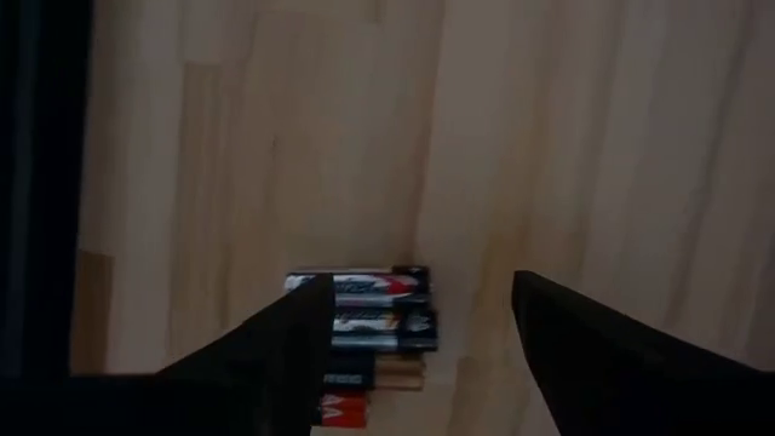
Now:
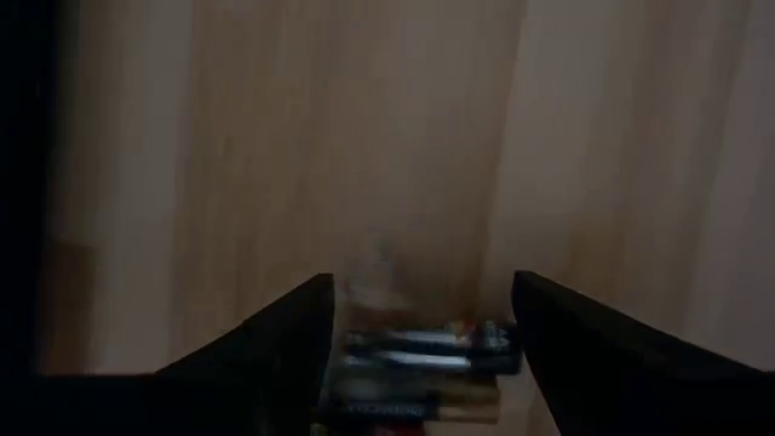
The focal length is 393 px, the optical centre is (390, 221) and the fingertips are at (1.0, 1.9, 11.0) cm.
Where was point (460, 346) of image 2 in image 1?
[390, 328]
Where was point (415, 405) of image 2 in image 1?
[356, 375]
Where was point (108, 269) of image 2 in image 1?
[122, 276]
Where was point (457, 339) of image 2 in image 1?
[387, 322]
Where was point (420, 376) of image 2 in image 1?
[359, 352]
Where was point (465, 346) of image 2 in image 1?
[393, 331]
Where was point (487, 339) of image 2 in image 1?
[411, 325]
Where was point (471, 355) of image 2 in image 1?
[398, 337]
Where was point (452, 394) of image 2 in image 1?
[385, 367]
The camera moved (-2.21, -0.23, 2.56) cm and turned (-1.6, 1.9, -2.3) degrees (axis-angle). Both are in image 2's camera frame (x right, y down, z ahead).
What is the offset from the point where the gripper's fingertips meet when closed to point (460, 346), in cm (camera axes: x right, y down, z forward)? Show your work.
Same point in image 1: (390, 328)
Lens distortion: small
With the camera's turn undone = (390, 328) rotated by (1.6, -1.9, 2.3) degrees = (373, 316)
Parallax in x = 373 - 460 = -87 px
Pixels from centre = 373 - 390 = -17 px
Depth = (focal length * move right - pixels from centre * move ahead) / parallax = (393 * (-2.21) - (-17) * 2.56) / (-87) = (-868.53 - (-43.52)) / (-87) = -825.01 / (-87) = 9.5 cm
Right of the camera = (x - centre x) * depth / focal length = (460 - 390) * 9.5 / 393 = 1.7 cm
Down from the camera = (y - centre y) * depth / focal length = (346 - 221) * 9.5 / 393 = 3.0 cm
From the fingertips = (right, down, depth) - fingertips = (1.7, 3.0, 9.5) - (1.0, 1.9, 11.0) = (0.7, 1.1, -1.5) cm
Would the fingertips close on that exact spot? yes
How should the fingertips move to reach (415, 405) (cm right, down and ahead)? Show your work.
Same point in image 1: (356, 375)
Lens distortion: small
With the camera's turn undone = (356, 375) rotated by (1.6, -1.9, 2.3) degrees = (337, 361)
Parallax in x = 337 - 415 = -78 px
Pixels from centre = 337 - 390 = -53 px
Depth = (focal length * move right - pixels from centre * move ahead) / parallax = (393 * (-2.21) - (-53) * 2.56) / (-78) = (-868.53 - (-135.68)) / (-78) = -732.85 / (-78) = 9.4 cm
Right of the camera = (x - centre x) * depth / focal length = (415 - 390) * 9.4 / 393 = 0.6 cm
Down from the camera = (y - centre y) * depth / focal length = (405 - 221) * 9.4 / 393 = 4.4 cm
From the fingertips = (right, down, depth) - fingertips = (0.6, 4.4, 9.4) - (1.0, 1.9, 11.0) = (-0.4, 2.5, -1.6) cm
Would the fingertips close on that exact spot? no
